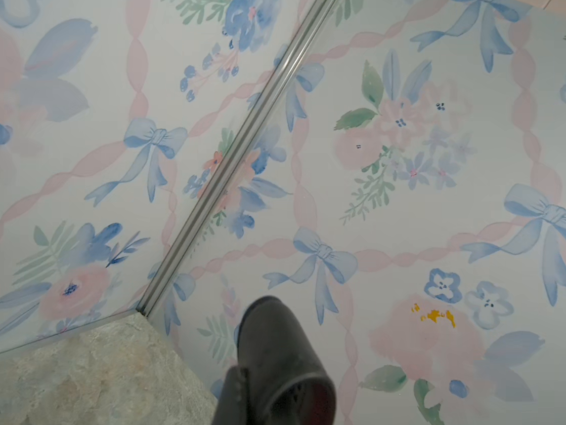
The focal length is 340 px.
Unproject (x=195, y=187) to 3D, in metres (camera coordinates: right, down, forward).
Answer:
(-0.206, -0.056, 0.774)

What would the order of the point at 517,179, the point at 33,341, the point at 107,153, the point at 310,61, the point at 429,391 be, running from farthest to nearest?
1. the point at 310,61
2. the point at 429,391
3. the point at 517,179
4. the point at 33,341
5. the point at 107,153

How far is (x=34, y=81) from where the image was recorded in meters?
0.347

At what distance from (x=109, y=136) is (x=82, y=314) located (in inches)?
15.38

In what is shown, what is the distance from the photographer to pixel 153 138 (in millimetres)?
560

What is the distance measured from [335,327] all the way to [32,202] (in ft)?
1.952

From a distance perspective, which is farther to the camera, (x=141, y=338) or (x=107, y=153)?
(x=141, y=338)

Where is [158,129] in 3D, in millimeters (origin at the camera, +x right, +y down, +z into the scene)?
(-216, -133, 561)

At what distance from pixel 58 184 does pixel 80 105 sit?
0.114 m

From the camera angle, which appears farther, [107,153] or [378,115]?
[378,115]

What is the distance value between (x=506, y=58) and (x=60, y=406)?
3.113 feet

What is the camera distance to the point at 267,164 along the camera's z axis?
2.592ft

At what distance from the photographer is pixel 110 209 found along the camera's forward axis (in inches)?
22.60

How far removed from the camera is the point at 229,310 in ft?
2.671

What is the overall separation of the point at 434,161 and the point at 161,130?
52.6 centimetres

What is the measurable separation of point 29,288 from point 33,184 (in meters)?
0.193

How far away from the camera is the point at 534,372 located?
0.645 metres

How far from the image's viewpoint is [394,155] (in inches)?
28.07

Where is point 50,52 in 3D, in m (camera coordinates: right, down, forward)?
(-0.258, -0.165, 0.345)

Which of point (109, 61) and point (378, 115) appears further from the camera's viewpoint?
point (378, 115)

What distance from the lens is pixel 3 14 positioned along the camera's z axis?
291mm

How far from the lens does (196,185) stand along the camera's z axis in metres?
0.770

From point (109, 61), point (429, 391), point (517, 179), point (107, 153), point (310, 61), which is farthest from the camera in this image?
point (310, 61)
